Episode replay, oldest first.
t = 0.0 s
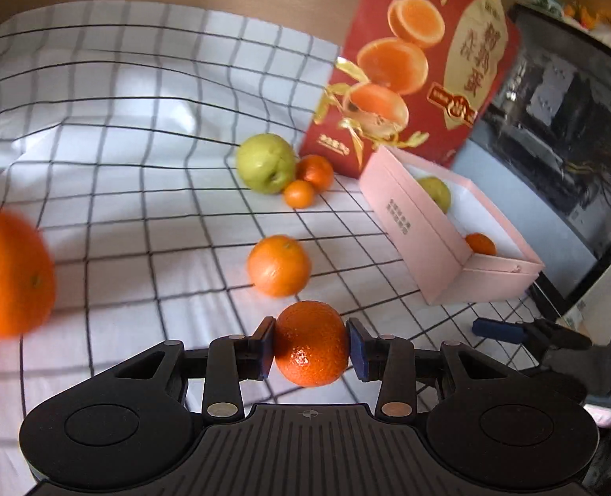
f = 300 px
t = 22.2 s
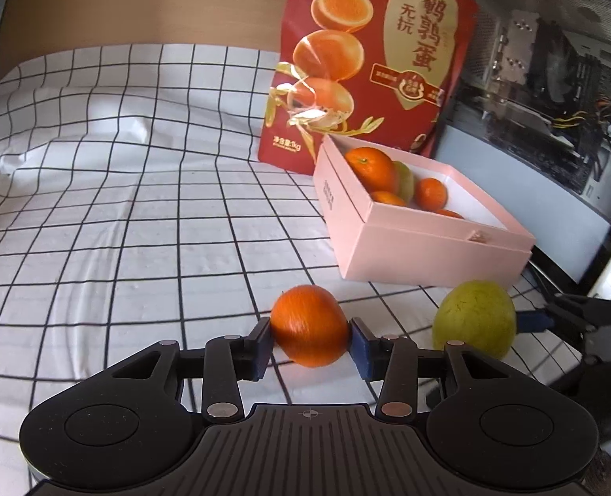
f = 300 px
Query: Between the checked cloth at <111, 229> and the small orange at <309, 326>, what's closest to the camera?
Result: small orange
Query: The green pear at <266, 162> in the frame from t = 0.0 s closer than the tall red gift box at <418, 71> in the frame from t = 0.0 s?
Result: yep
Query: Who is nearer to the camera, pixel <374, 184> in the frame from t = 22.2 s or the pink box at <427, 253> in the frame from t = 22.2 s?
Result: pink box at <427, 253> in the frame from t = 22.2 s
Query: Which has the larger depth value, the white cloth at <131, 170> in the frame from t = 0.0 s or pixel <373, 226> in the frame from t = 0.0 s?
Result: pixel <373, 226> in the frame from t = 0.0 s
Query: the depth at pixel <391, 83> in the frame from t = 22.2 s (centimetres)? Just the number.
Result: 32.8
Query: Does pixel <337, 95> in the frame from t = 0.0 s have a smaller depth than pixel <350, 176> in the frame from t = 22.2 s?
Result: nope
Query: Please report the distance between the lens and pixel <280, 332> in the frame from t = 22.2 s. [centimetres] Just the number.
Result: 13.0
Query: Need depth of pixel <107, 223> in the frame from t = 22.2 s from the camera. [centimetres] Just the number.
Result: 21.9
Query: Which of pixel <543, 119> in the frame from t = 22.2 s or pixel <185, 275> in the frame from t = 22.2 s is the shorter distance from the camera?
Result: pixel <185, 275> in the frame from t = 22.2 s
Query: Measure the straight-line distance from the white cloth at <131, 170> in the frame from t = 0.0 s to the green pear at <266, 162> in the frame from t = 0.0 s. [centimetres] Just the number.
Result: 13.0
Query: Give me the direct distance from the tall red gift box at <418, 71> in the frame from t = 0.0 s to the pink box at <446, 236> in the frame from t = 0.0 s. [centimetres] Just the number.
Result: 21.7
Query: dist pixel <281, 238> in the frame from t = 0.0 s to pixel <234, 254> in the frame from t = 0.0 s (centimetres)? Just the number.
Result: 4.6
